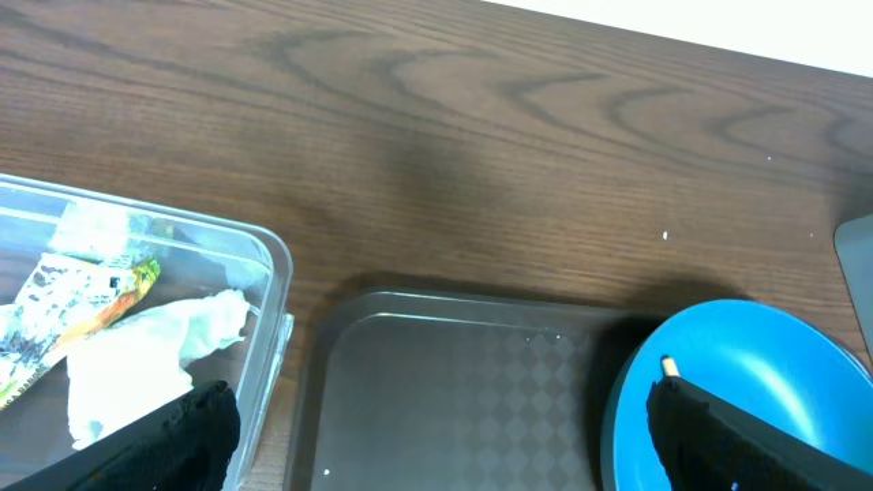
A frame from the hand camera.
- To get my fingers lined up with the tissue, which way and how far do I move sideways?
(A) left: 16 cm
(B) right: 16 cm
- (A) left: 16 cm
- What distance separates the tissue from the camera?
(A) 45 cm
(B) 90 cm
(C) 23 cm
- (C) 23 cm
